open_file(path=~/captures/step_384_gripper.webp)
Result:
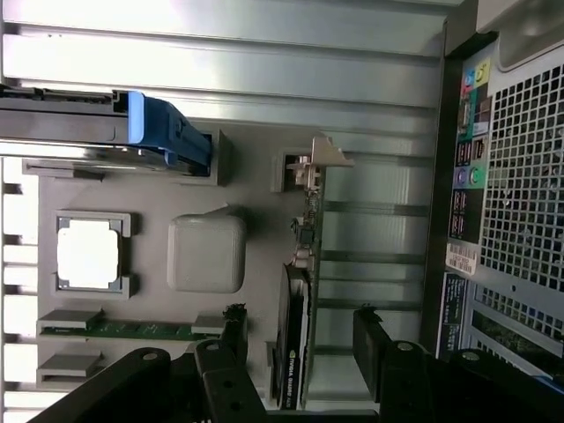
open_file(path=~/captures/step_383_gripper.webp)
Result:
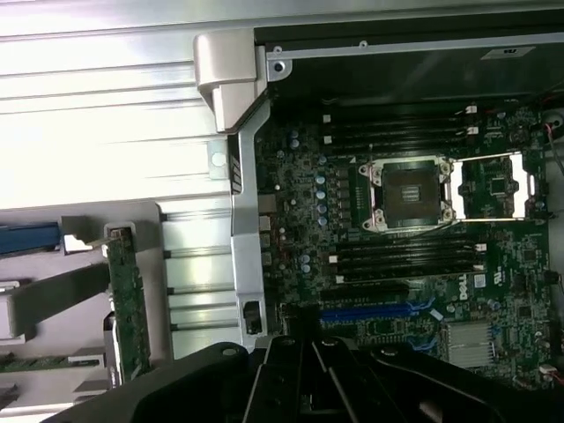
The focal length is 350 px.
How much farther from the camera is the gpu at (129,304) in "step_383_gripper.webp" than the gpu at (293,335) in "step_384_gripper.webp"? 0.111 meters.
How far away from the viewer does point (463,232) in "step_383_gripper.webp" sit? 0.354 meters.
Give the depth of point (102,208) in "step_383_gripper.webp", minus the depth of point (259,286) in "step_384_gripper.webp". 0.091 meters.
